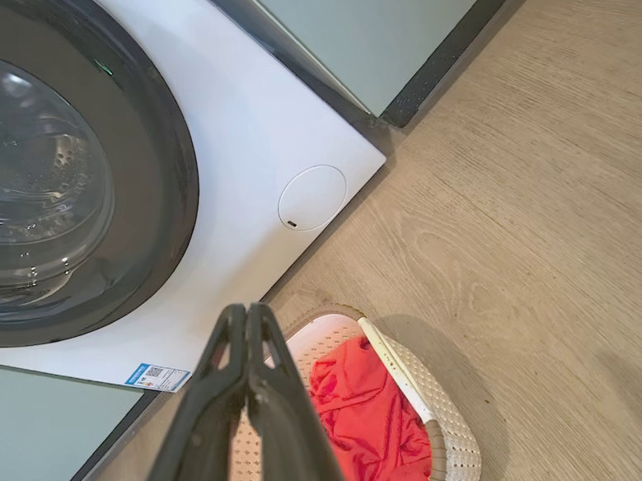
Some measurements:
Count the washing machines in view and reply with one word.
One

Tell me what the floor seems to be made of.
Wood or wood-look laminate

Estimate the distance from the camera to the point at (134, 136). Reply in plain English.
Close to 41.9 centimetres.

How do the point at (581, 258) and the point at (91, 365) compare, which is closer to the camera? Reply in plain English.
It's the point at (581, 258).

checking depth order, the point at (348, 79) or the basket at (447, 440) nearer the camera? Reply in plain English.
The basket at (447, 440) is closer to the camera.

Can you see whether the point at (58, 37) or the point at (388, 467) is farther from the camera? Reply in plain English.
The point at (388, 467) lies farther out.

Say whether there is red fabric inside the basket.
Yes, there is red fabric inside the basket.

